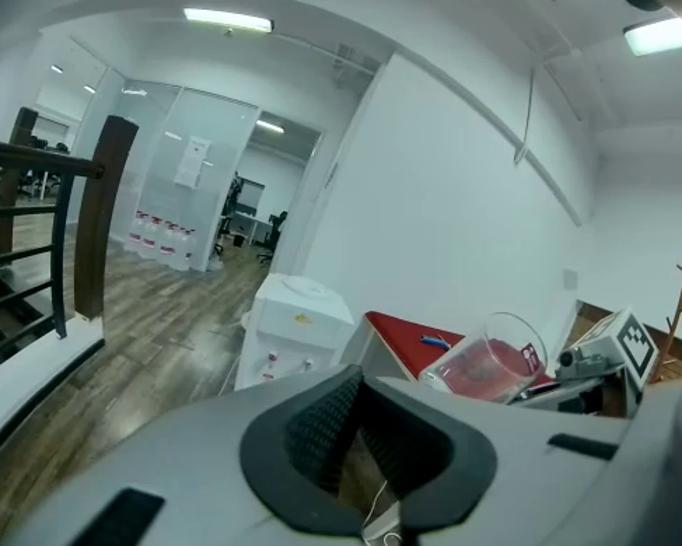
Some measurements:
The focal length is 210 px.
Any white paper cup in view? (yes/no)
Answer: no
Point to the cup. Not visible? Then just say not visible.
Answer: [492, 364]
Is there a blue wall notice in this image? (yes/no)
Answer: no
